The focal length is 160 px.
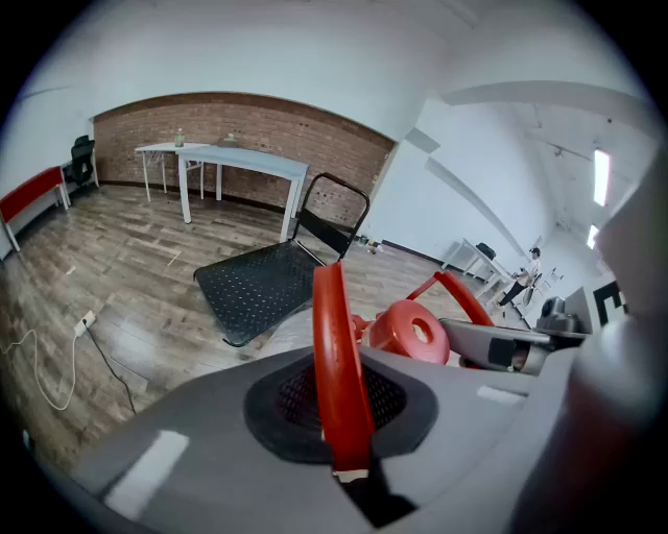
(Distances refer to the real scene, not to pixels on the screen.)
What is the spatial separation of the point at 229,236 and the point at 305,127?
1473 millimetres

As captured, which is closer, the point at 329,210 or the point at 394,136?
the point at 394,136

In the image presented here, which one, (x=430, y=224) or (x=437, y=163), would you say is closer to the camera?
(x=437, y=163)

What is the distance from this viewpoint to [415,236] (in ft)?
7.858

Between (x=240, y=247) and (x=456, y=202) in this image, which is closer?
(x=240, y=247)

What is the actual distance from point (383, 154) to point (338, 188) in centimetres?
71.9

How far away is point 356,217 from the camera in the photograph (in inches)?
86.89

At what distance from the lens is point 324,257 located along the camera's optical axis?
5.451 ft

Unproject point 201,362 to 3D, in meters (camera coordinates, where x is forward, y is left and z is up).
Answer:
(0.594, 0.679, -0.503)

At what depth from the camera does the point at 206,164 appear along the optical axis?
4.871ft

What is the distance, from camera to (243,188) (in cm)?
179.3

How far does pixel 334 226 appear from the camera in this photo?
228.3 centimetres

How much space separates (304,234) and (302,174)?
2.583ft

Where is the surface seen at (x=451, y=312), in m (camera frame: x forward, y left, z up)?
(1.791, -1.617, -0.634)

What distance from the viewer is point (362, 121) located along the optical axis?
1322 millimetres

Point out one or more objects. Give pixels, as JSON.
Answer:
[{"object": "cap", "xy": [410, 330]}, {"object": "red bench", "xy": [31, 194]}]

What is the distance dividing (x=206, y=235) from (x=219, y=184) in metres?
0.914

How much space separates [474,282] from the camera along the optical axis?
306.2cm
